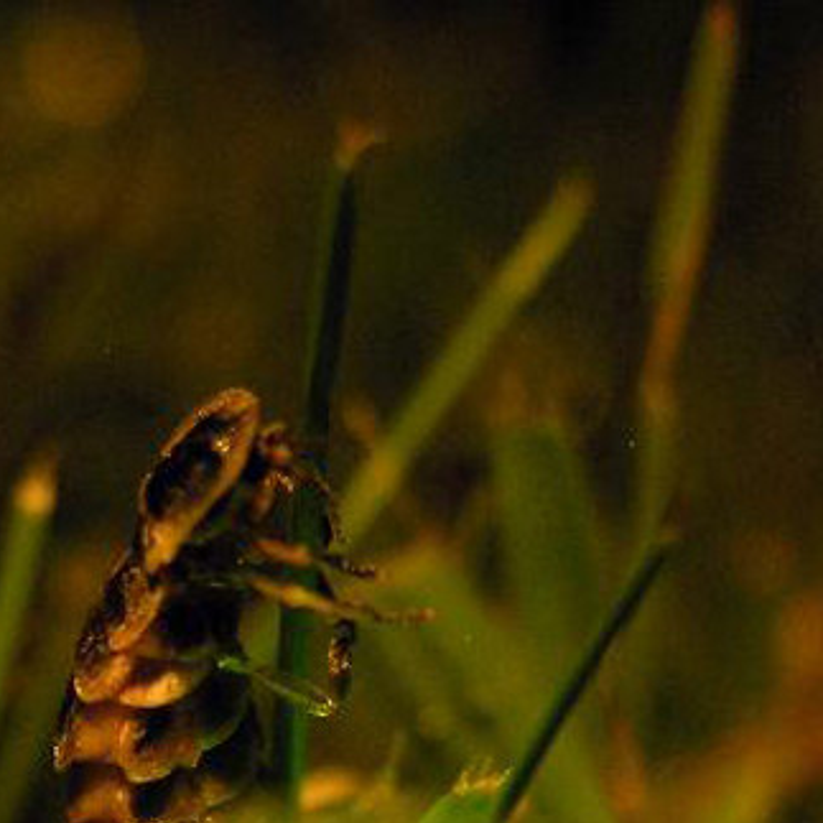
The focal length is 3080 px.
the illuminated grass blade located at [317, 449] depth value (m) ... 0.08
